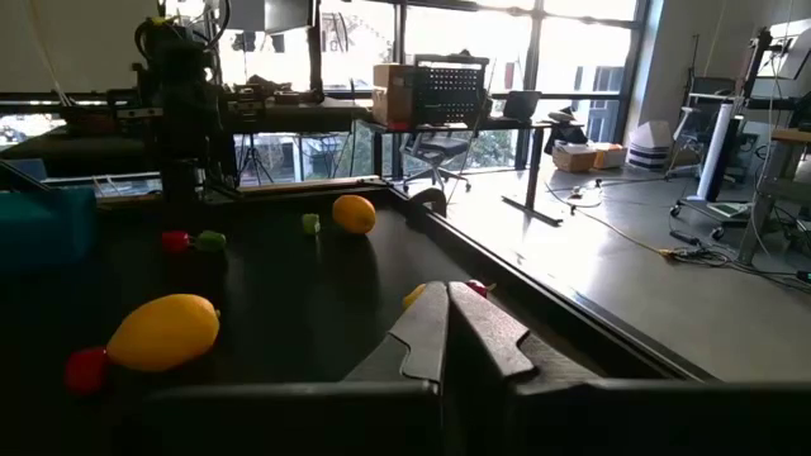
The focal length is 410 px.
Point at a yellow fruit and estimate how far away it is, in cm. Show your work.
Location: (165, 335)
Endpoints: (149, 303), (175, 365)
Apparent size = √((175 − 149)² + (365 − 303)²) = 67 px
Actual size ≈ 5.4 cm
Distance from the camera = focal length × actual size ÷ apparent size = 410 × 5.4 ÷ 67 = 33.0 cm
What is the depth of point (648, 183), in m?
4.655
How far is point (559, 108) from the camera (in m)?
4.795
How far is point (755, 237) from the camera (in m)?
2.636
